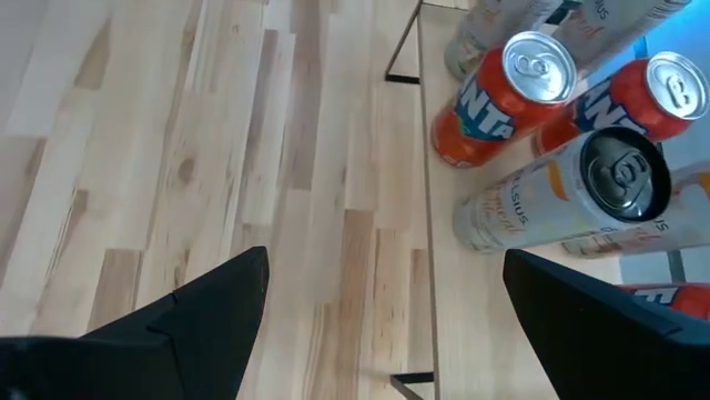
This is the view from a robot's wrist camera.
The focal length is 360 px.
**Between pixel <191, 39> and pixel <561, 80>, how far is it (mm)? Format: JSON**
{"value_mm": 459}

**How far does the camera sit from pixel <270, 353> (mm)? Format: JSON**
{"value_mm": 409}

**What's the depth of pixel <241, 367> in this frame (mm)? Format: JSON**
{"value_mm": 86}

**How far into the scene is pixel <561, 80>, counting from the camera (mm)? Format: JSON**
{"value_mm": 237}

**Guess how far pixel <636, 225> is from the lens. I need it in mm. Format: JSON**
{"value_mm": 185}

